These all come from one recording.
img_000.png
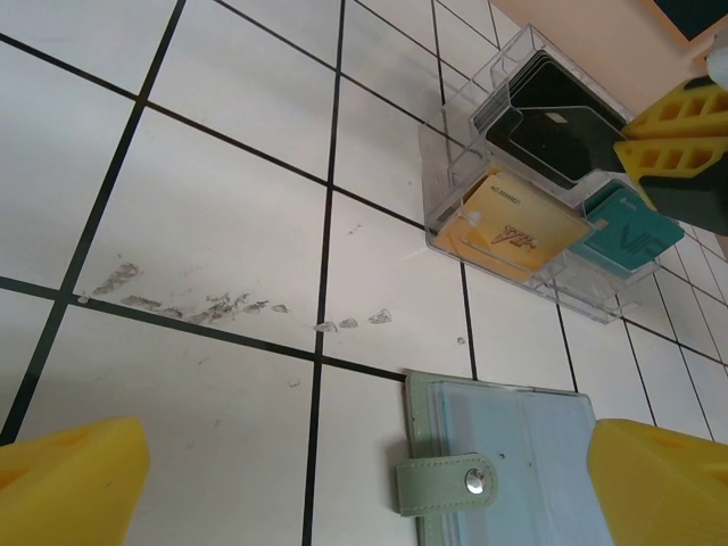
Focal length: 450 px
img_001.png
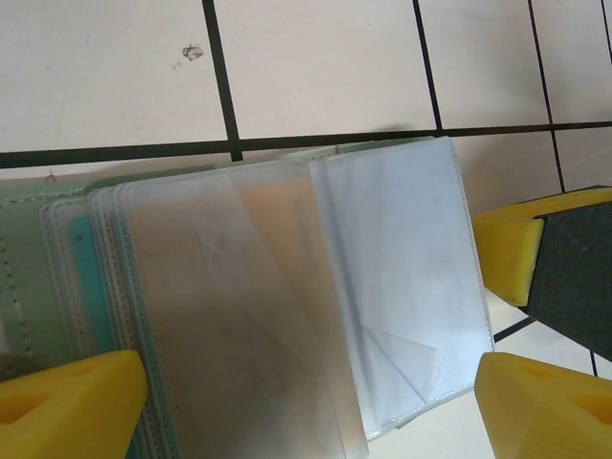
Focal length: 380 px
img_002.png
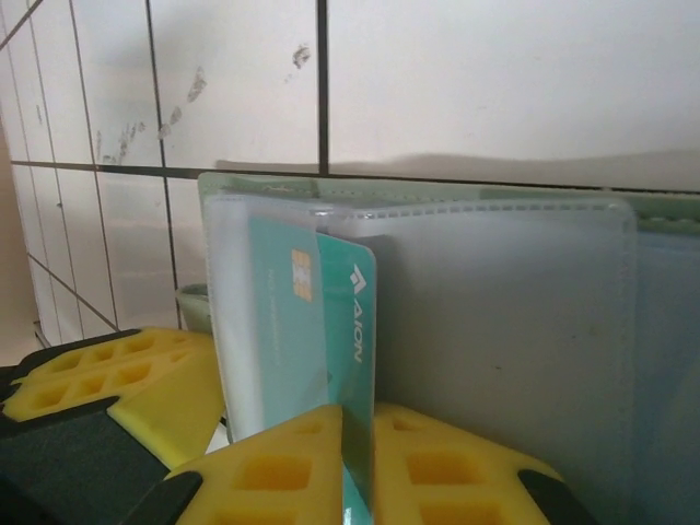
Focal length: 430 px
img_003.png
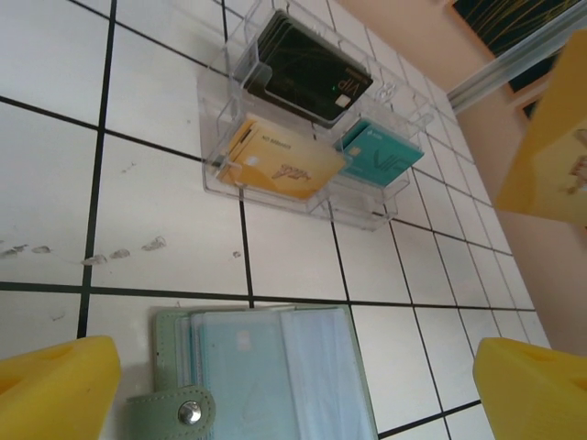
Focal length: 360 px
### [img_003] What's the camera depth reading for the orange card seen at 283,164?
The depth is 26.6 centimeters.

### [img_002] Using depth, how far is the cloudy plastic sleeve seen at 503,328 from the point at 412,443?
Close to 2.5 centimeters.

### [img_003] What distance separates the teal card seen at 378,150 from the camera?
It's roughly 31.8 centimeters from the lens.

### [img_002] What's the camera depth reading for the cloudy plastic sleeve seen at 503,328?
It's roughly 7.5 centimeters from the lens.

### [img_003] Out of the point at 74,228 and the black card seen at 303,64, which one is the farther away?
My answer is the black card seen at 303,64.

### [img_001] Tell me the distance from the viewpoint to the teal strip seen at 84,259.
I'd estimate 9.2 centimeters.

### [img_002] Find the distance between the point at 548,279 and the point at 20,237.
It's about 59.3 centimeters.

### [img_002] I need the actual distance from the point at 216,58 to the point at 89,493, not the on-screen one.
Somewhere around 13.4 centimeters.

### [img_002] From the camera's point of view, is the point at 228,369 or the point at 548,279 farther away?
The point at 228,369 is further.

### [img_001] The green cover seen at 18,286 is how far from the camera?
The camera is 8.9 centimeters from the green cover seen at 18,286.

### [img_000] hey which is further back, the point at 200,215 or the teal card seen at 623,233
I think the teal card seen at 623,233.

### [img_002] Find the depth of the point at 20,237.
The depth is 49.3 centimeters.

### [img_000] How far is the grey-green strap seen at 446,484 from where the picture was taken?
The grey-green strap seen at 446,484 sits about 18.4 centimeters away.

